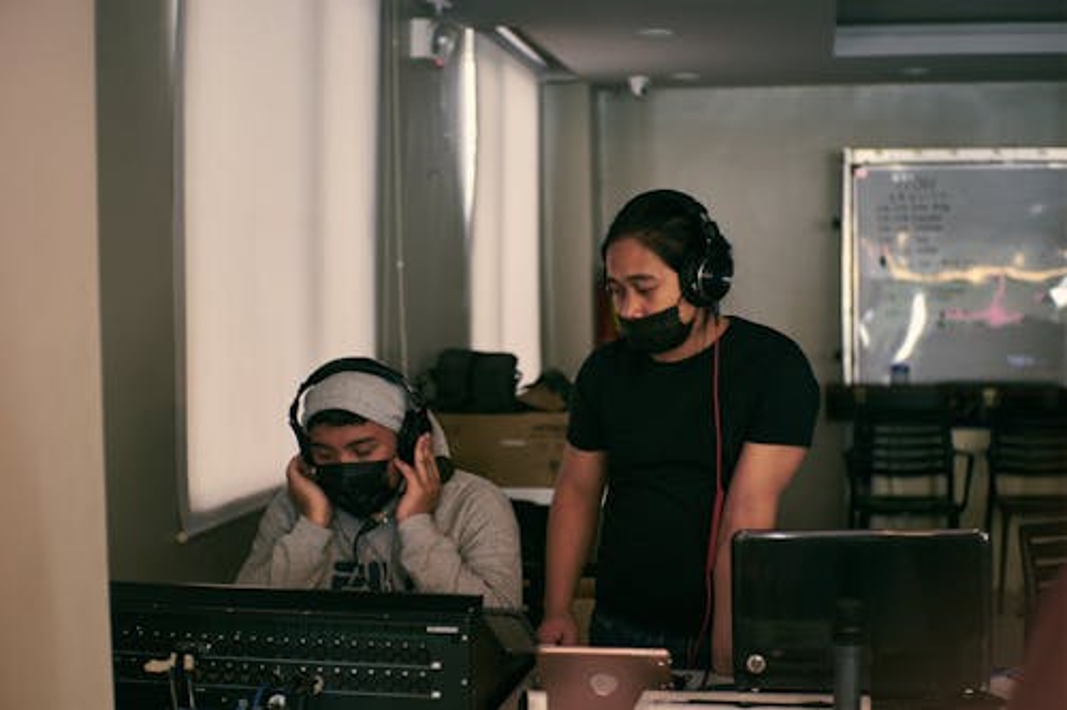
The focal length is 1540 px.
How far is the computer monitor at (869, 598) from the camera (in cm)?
205.5
